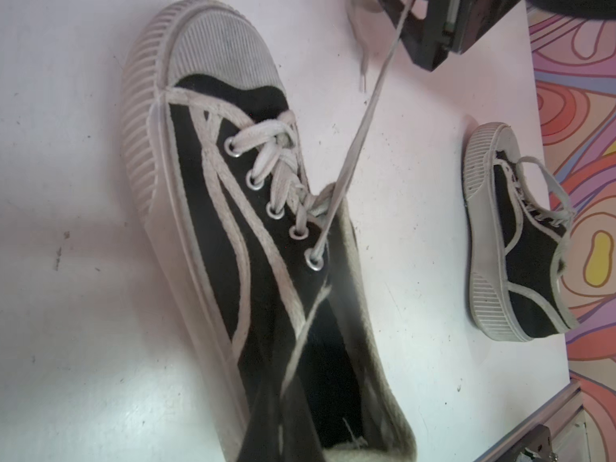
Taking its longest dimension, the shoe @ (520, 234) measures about 9.0 inches.
